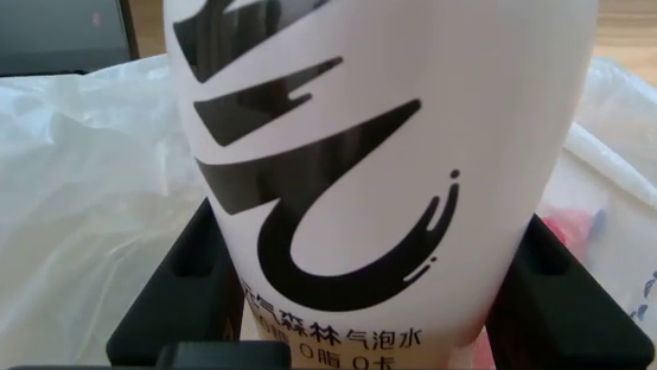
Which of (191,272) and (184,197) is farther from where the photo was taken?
(184,197)

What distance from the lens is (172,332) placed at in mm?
68

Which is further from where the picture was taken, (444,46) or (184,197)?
(184,197)

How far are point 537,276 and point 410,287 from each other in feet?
0.097

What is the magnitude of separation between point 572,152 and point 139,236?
167 mm

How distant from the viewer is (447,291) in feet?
0.232

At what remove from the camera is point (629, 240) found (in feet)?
0.499

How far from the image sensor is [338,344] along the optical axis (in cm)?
7.7

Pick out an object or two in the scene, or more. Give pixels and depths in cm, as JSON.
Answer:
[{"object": "bottle", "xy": [378, 139], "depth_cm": 5.4}]

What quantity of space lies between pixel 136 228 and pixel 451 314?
10.7 cm

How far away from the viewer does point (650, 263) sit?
148 millimetres

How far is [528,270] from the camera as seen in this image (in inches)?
3.14

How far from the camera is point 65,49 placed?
0.972 ft

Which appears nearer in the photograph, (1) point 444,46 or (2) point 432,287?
(1) point 444,46

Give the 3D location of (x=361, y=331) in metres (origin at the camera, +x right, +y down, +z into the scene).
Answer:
(0.006, 0.027, 0.074)

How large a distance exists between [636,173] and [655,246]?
0.092 ft

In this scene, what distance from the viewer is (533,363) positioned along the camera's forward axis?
2.87 inches

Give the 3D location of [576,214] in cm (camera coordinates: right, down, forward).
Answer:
(10.5, 1.2, 16.4)
